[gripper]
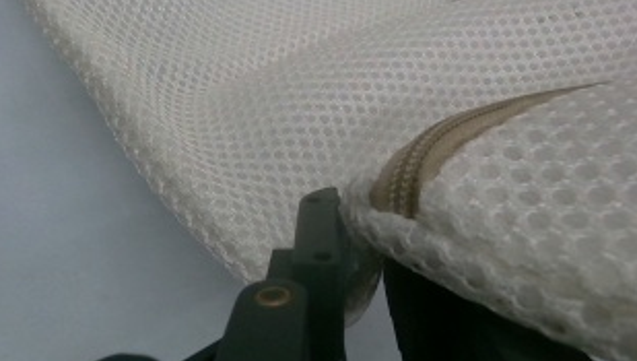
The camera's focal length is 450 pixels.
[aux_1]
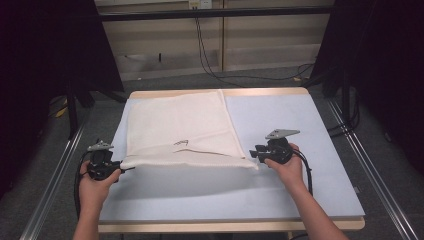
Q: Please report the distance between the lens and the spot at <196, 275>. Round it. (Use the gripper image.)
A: 14 cm
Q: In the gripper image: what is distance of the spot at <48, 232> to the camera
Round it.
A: 14 cm
